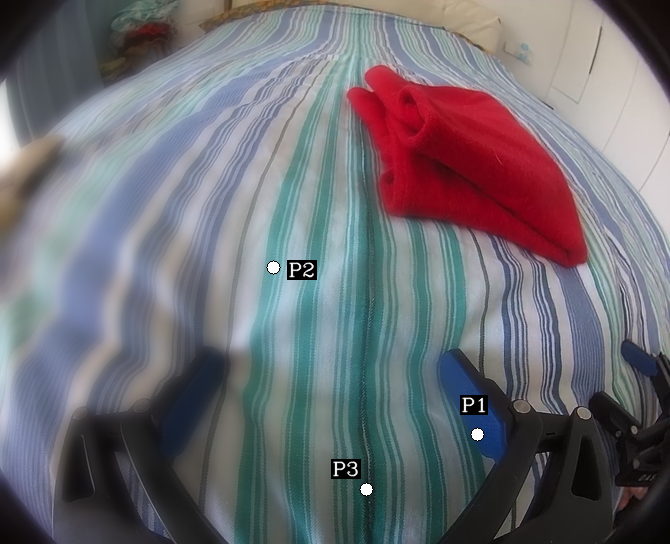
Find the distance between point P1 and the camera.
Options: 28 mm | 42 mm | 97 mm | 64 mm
64 mm
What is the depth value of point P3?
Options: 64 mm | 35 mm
64 mm
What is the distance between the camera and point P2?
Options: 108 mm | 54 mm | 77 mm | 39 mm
108 mm
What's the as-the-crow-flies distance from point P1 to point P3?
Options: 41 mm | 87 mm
41 mm
